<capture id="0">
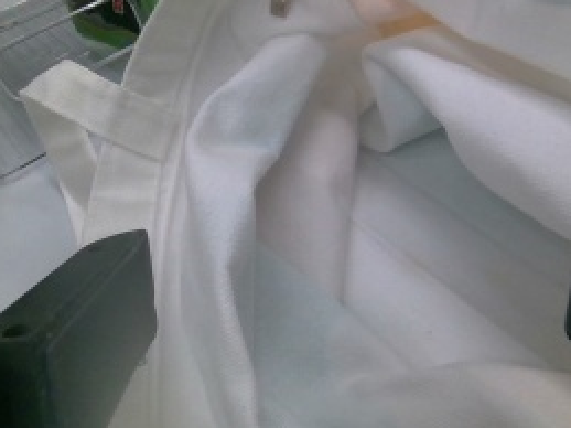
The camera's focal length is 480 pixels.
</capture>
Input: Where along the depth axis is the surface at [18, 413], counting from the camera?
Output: 6.4 cm.
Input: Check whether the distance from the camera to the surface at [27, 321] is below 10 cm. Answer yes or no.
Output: Yes.
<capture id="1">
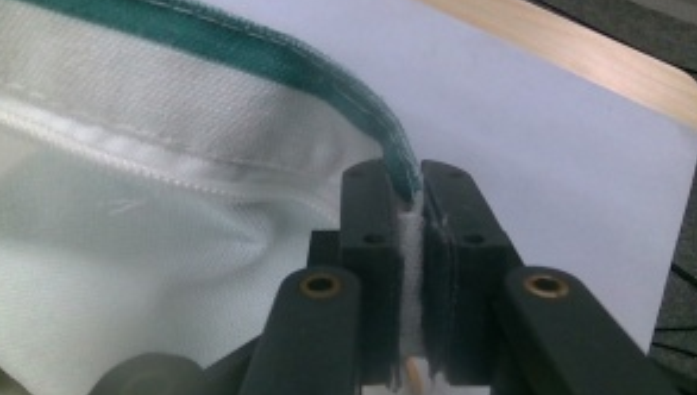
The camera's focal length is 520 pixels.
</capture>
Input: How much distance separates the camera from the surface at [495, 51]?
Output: 30.1 cm.
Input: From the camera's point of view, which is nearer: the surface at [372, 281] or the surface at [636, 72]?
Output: The surface at [372, 281].
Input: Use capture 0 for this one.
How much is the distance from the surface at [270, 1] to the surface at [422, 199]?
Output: 11.3 cm.
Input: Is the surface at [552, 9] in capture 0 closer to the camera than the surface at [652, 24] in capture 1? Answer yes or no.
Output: Yes.
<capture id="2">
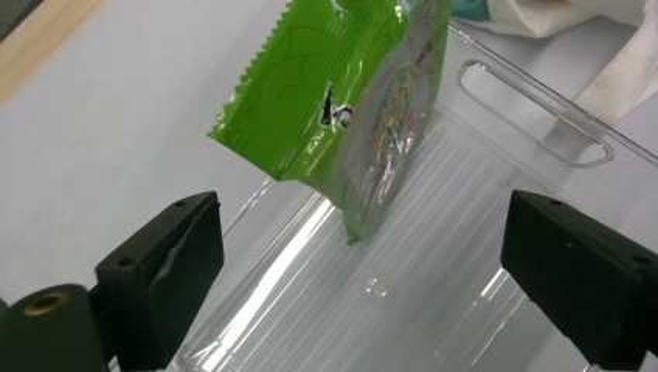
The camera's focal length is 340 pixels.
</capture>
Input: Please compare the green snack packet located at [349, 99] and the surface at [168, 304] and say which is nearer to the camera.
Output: The surface at [168, 304].
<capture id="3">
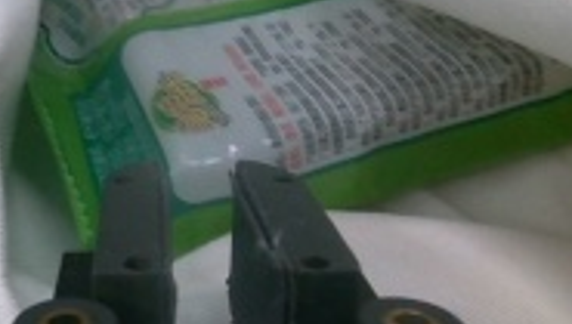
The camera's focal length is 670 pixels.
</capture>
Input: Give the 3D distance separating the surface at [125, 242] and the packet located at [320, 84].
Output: 8.3 cm.
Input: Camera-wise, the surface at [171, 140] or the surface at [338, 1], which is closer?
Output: The surface at [171, 140].
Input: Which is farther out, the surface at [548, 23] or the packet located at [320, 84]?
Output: The packet located at [320, 84].
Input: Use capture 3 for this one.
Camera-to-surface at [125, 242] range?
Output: 7.9 cm.
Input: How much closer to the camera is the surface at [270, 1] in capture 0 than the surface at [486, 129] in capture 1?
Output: 5.3 cm.
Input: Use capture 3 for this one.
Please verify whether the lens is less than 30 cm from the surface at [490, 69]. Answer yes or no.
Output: Yes.
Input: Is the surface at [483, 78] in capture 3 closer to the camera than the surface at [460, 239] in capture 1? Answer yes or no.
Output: No.
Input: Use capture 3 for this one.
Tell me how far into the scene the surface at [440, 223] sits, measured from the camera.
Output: 15.1 cm.
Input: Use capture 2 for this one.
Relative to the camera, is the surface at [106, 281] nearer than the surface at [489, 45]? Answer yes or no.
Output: Yes.
